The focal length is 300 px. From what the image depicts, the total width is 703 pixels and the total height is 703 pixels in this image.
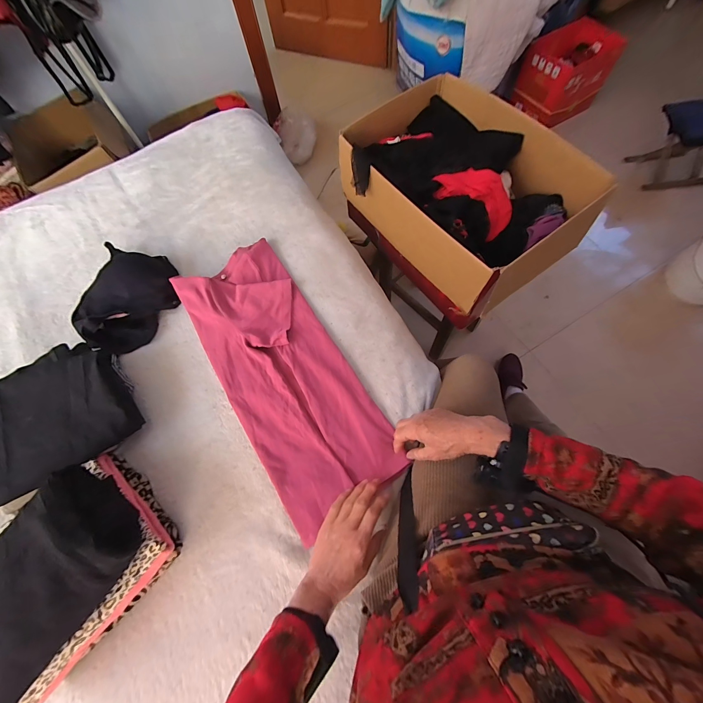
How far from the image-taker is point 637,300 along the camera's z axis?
1.187 m

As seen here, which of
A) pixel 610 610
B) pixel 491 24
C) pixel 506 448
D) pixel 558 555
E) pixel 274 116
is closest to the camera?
pixel 610 610

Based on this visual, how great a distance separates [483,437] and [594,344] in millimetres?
1222

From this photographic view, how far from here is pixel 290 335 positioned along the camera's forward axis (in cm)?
58.1

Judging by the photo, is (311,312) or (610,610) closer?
(610,610)

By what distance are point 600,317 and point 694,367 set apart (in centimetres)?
34.1

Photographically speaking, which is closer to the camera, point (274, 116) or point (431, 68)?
point (431, 68)

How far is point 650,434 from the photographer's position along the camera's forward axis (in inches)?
46.52

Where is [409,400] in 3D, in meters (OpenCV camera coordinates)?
(0.104, 0.089, 0.548)

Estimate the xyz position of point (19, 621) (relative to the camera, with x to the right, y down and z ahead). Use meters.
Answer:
(-0.385, 0.312, 0.350)

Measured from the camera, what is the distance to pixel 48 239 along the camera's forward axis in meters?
0.676

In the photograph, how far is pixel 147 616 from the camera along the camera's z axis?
17.63 inches

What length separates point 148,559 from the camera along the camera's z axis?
1.348ft

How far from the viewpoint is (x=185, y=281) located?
59.2cm

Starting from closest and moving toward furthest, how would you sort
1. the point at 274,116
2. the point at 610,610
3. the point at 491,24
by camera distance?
the point at 610,610
the point at 491,24
the point at 274,116

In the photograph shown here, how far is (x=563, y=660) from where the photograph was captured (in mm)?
185

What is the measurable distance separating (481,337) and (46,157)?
1.754 meters

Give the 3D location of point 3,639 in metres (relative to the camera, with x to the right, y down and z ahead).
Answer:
(-0.397, 0.330, 0.346)

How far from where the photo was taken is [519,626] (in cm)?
21.2

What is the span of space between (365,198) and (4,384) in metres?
0.740

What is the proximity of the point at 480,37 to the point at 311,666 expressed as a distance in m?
1.881

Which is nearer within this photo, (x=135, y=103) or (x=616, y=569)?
(x=616, y=569)

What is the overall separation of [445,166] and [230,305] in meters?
0.531
